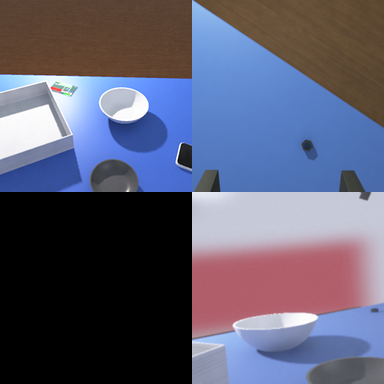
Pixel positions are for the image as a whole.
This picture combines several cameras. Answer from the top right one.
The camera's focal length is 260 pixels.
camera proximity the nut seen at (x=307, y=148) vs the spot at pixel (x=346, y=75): the nut seen at (x=307, y=148)
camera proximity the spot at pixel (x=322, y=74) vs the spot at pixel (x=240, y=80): the spot at pixel (x=240, y=80)
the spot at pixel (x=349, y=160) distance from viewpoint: 41.2 centimeters
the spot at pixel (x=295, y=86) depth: 42.6 centimeters
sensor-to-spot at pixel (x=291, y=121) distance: 42.2 centimeters
